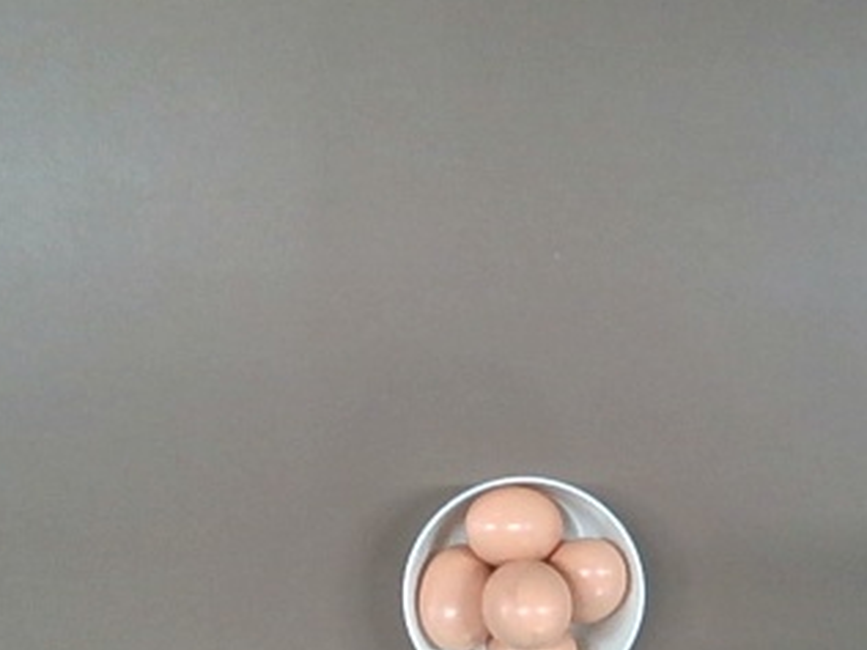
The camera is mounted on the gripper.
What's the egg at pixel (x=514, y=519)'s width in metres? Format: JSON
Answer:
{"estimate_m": 0.046}
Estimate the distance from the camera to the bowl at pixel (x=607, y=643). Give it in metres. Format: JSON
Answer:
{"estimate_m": 0.531}
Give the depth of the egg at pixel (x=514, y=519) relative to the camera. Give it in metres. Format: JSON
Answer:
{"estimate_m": 0.514}
